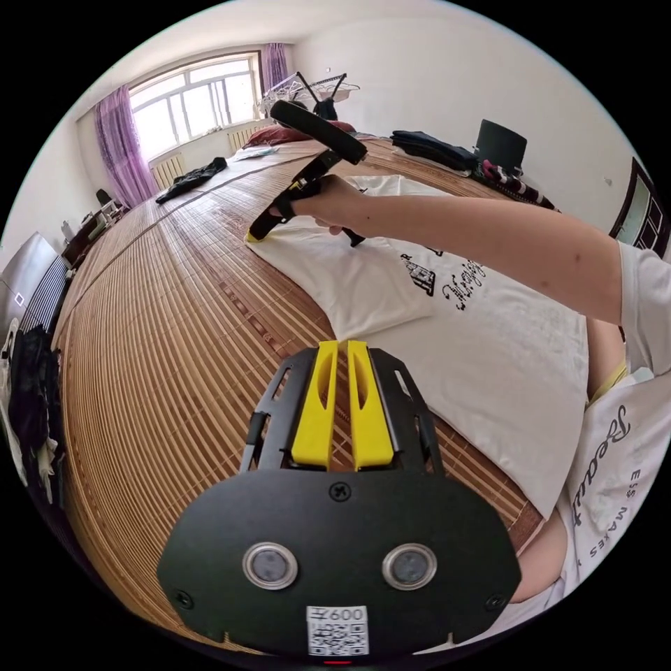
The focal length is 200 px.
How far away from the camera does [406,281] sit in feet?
1.00

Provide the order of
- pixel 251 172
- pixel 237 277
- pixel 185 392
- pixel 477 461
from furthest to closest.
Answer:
pixel 251 172, pixel 237 277, pixel 185 392, pixel 477 461

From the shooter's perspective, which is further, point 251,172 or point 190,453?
point 251,172

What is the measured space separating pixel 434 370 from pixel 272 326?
0.24 meters

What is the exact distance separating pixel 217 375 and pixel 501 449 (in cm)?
39.9

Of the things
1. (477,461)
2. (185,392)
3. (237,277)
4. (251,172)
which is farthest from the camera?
(251,172)

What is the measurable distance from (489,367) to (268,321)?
338 millimetres

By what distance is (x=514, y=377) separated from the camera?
0.22 m

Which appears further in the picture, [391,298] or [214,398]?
[391,298]

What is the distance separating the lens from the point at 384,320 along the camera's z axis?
27.0cm

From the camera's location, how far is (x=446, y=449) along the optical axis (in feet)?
0.62

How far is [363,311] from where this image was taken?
0.911 ft

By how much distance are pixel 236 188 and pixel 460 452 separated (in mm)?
959

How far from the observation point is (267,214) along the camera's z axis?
0.31 meters

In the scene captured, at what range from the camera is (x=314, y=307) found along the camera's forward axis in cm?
31.0

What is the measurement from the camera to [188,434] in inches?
8.03

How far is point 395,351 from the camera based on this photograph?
0.25 m

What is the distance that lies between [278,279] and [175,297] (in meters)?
0.23

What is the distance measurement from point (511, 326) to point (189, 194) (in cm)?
126.6

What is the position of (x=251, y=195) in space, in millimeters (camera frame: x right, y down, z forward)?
(-281, -476, 507)

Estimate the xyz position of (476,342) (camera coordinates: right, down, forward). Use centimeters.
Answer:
(20.5, 0.2, 25.1)

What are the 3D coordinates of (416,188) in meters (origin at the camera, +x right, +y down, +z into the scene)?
(0.268, -0.521, 0.525)

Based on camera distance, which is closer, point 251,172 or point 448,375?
point 448,375
